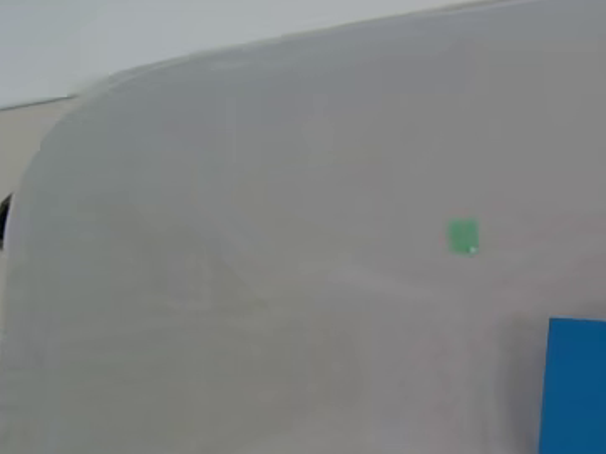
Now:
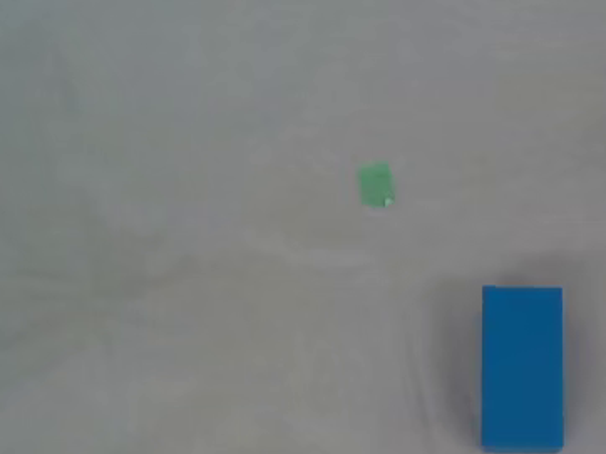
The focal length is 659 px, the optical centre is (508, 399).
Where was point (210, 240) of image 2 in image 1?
[314, 275]
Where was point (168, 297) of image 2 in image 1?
[272, 320]
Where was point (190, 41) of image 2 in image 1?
[318, 118]
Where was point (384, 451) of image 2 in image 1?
out of view
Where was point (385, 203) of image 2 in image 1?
[470, 251]
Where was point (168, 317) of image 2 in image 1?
[270, 337]
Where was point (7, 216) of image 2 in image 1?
[151, 249]
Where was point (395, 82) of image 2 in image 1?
[486, 155]
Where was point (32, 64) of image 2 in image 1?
[192, 134]
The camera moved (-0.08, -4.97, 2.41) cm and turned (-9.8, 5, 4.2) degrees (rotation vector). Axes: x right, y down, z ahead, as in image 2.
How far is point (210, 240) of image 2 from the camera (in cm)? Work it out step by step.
Same point in image 1: (314, 275)
Lens distortion: small
With the camera's turn undone = (314, 275) rotated by (9.8, -5, -4.2) degrees = (225, 165)
Parallax in y = 165 - 240 = -75 px
Pixels from centre = 165 - 399 = -234 px
Depth = (focal length * move down - pixels from centre * move ahead) / parallax = (659 * (-4.97) - (-234) * 2.41) / (-75) = (-3275.23 - (-563.94)) / (-75) = -2711.29 / (-75) = 36.2 cm
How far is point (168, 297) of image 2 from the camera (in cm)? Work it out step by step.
Same point in image 1: (272, 320)
Lens distortion: small
With the camera's turn undone = (272, 320) rotated by (9.8, -5, -4.2) degrees = (185, 218)
Parallax in y = 218 - 297 = -79 px
Pixels from centre = 218 - 399 = -181 px
Depth = (focal length * move down - pixels from centre * move ahead) / parallax = (659 * (-4.97) - (-181) * 2.41) / (-79) = (-3275.23 - (-436.21)) / (-79) = -2839.02 / (-79) = 35.9 cm
